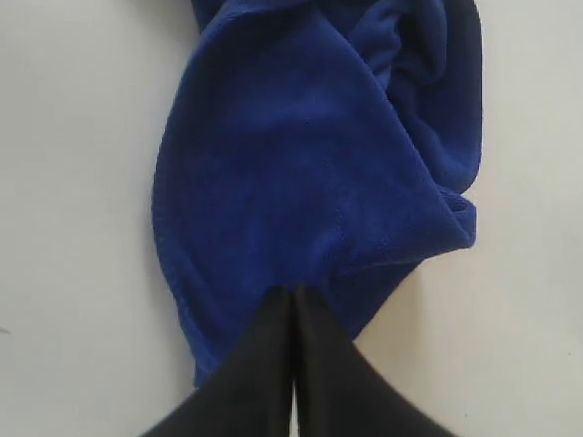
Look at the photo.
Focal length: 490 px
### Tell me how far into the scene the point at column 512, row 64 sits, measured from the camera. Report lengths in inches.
That's 17.2 inches.

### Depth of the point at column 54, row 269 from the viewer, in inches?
Around 8.1 inches.

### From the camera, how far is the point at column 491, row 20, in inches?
About 17.3 inches from the camera.

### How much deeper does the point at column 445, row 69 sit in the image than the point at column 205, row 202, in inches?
About 3.5 inches.

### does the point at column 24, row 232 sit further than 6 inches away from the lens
Yes.

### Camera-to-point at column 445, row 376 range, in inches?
I'd estimate 12.0 inches.

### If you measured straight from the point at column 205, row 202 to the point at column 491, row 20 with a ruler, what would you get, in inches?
Roughly 13.6 inches.

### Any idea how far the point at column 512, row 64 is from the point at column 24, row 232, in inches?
Best guess: 16.2 inches.

